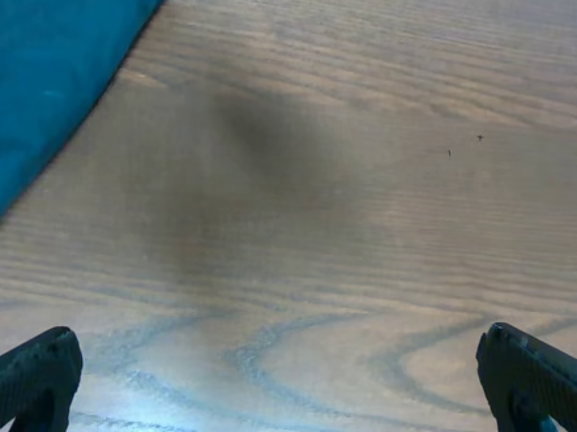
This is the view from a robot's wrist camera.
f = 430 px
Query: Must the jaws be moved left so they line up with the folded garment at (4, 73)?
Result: yes
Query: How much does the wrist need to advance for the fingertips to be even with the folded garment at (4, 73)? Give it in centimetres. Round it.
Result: 24
